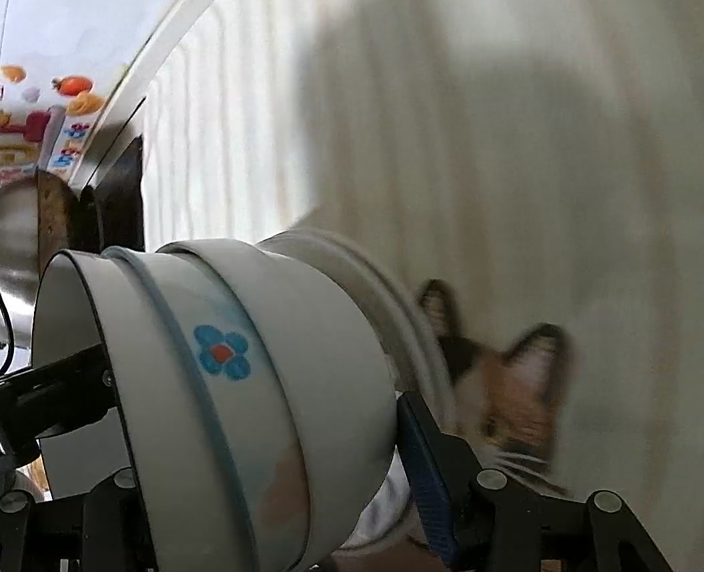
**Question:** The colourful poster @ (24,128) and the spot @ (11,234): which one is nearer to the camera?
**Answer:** The spot @ (11,234)

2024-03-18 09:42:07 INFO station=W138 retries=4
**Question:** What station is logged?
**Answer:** W138

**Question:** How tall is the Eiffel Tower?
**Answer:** The Eiffel Tower is about 330 metres tall.

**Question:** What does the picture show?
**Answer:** A black gripper holds nested pale bowls in front of a striped surface with a cat picture on it.

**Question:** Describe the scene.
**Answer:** A black gripper is holding a stack of pale bowls, the outer one decorated with a small flower. Behind them is a light striped surface with a picture of a cat's face on it. At the upper left there is a brightly patterned surface and part of a shiny metal object.

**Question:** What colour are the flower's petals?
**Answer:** Blue

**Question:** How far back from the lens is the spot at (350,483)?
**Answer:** 0.103 m

